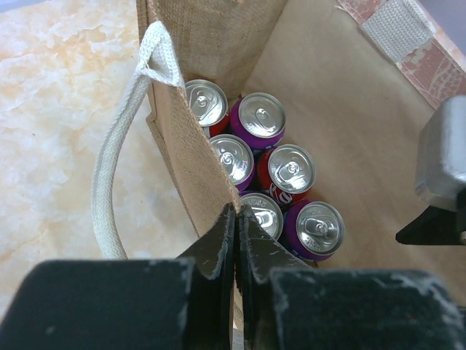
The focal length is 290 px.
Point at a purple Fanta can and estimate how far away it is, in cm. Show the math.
Pixel: (258, 117)
Endpoints: (257, 92), (257, 149)
Size in the image = 149 - 92 = 57 px
True size ≈ 6.3 cm
Distance from the camera = focal length × true size / size in the image = 290 × 6.3 / 57 = 32.1 cm
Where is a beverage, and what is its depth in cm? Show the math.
Pixel: (231, 149)
Endpoints: (223, 134), (250, 182)
Size in the image = √((250 - 223)² + (182 - 134)²) = 55 px
True size ≈ 5.6 cm
Distance from the camera = focal length × true size / size in the image = 290 × 5.6 / 55 = 29.5 cm
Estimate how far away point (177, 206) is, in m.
0.372
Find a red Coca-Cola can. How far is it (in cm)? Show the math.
Pixel: (285, 167)
Endpoints: (278, 147), (296, 201)
Size in the image = √((296 - 278)² + (201 - 147)²) = 57 px
True size ≈ 6.0 cm
Distance from the camera = focal length × true size / size in the image = 290 × 6.0 / 57 = 30.5 cm
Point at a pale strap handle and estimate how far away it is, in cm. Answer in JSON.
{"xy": [157, 65], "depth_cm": 13.7}
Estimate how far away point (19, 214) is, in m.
0.329
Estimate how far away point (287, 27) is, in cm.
26.5
